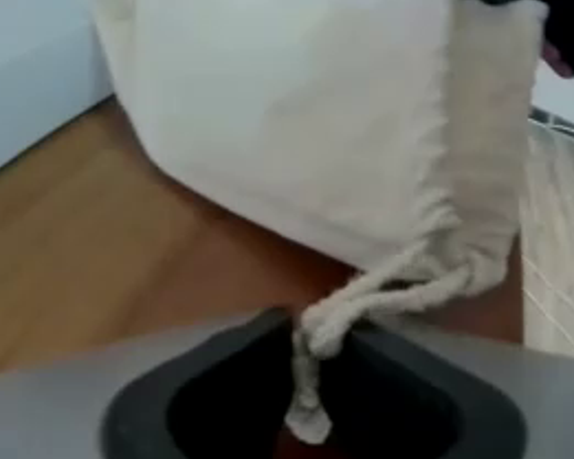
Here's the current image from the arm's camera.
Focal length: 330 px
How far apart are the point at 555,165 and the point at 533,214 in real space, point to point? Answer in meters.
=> 0.491 m
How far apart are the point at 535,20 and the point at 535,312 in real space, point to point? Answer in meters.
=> 1.198 m
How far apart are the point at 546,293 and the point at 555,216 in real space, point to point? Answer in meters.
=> 0.432 m
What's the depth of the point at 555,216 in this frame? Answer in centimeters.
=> 123.8 cm
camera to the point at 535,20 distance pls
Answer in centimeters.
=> 12.4 cm
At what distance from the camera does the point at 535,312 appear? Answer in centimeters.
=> 99.5 cm
